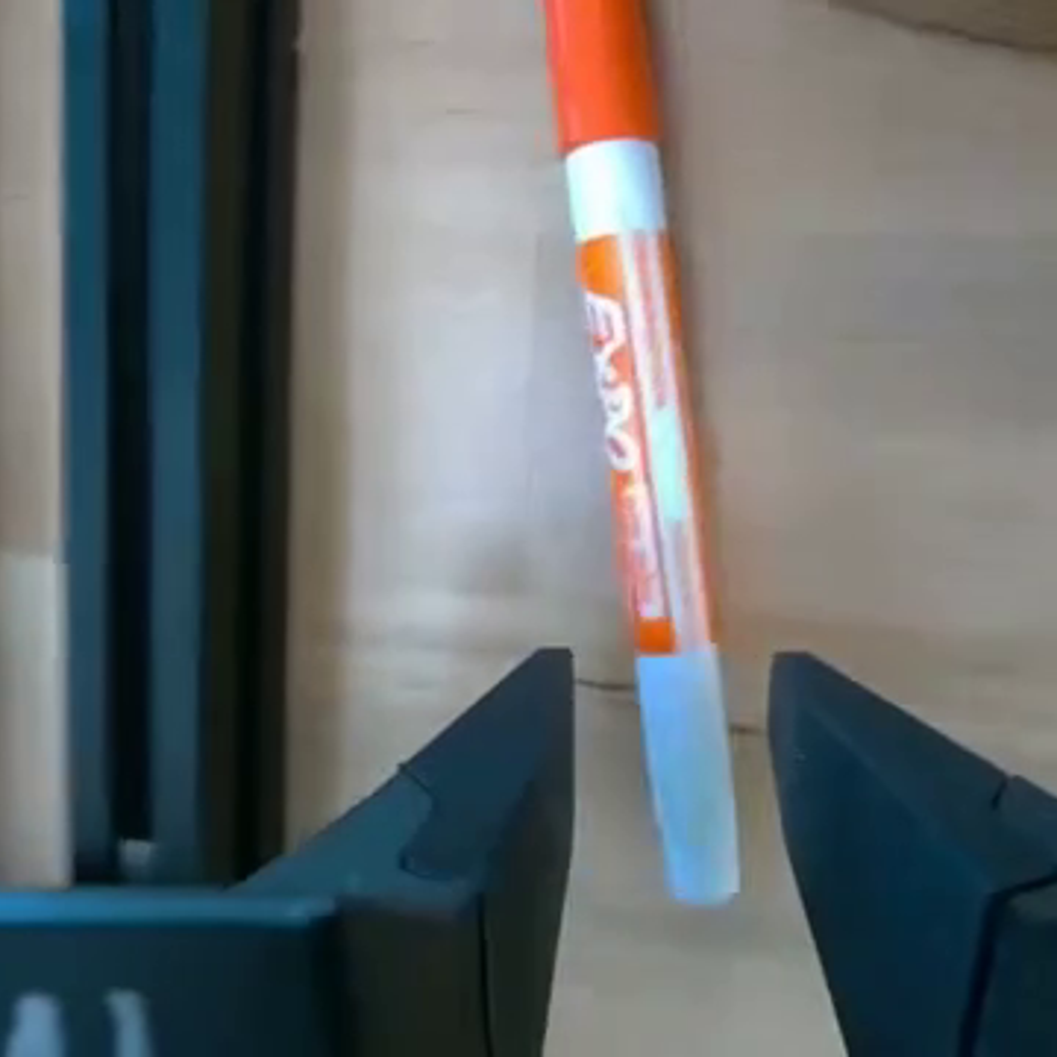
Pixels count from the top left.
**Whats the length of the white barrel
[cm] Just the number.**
8.7

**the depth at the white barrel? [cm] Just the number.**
10.7

